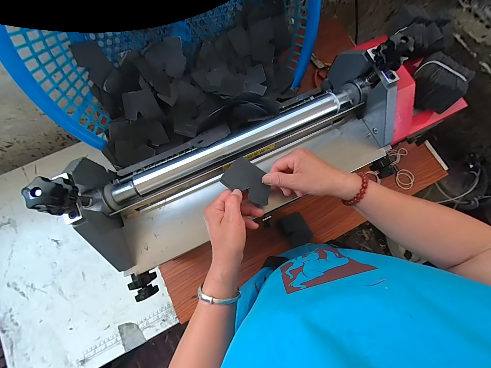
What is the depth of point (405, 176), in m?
0.618
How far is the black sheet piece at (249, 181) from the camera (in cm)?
35.1
